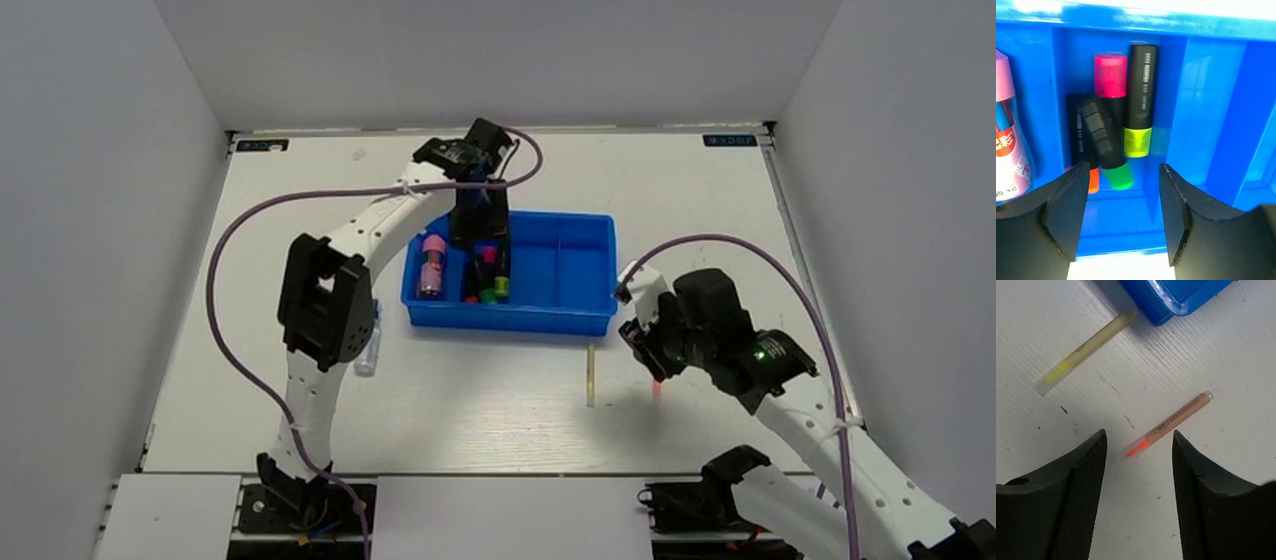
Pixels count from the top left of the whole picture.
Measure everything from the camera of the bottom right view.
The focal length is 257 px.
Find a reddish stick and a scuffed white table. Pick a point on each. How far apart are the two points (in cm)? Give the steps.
Reddish stick: at (1169, 422), depth ~ 26.4 cm
Scuffed white table: at (1267, 409), depth ~ 28.2 cm
Gap across the image ~ 11.1 cm
Depth gap = 28.2 - 26.4 = 1.8 cm
Straight-line distance = sqrt(gap across the image**2 + depth gap**2) = sqrt(11.1**2 + 1.8**2) = 11.2 cm
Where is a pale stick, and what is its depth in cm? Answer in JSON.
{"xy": [1085, 351], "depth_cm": 23.7}
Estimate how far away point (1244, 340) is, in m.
0.265
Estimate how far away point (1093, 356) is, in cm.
24.5
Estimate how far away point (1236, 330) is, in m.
0.262
